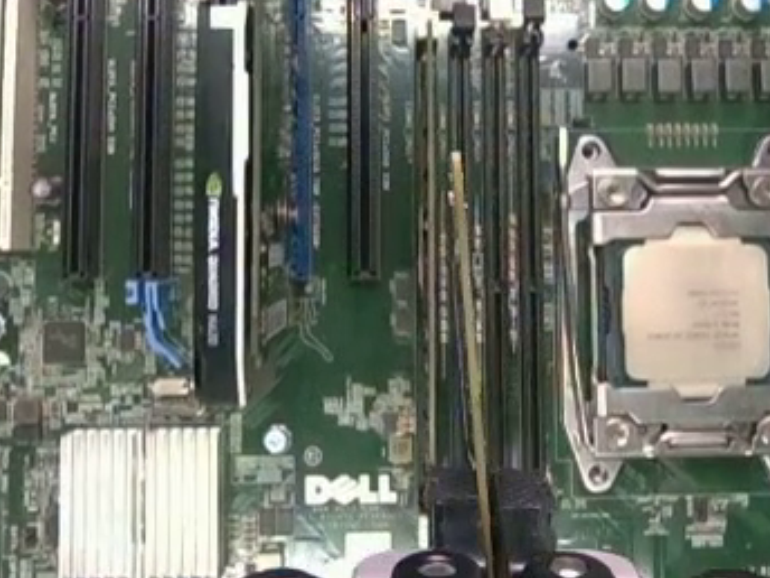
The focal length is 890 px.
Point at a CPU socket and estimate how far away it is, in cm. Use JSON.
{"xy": [692, 312], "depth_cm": 25.5}
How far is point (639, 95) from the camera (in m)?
0.266
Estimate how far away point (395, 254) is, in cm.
26.0
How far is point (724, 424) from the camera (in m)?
0.255
